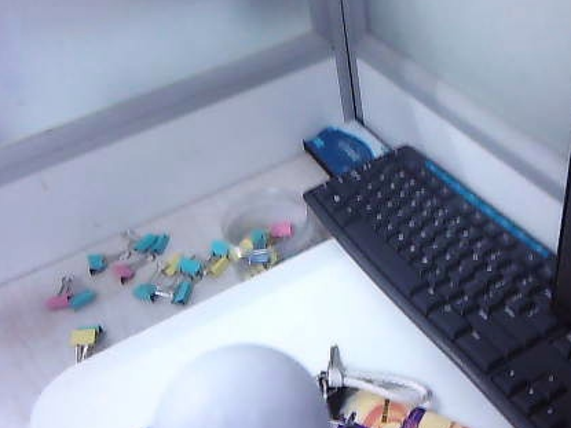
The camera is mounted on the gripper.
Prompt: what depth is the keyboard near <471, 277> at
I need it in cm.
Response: 56.7 cm

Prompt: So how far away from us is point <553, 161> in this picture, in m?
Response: 0.541 m

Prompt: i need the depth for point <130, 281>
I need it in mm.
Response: 712 mm

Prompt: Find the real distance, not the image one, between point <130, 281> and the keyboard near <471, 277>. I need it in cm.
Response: 37.3 cm

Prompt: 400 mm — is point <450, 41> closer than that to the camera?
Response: no

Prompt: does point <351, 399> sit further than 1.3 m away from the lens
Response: no

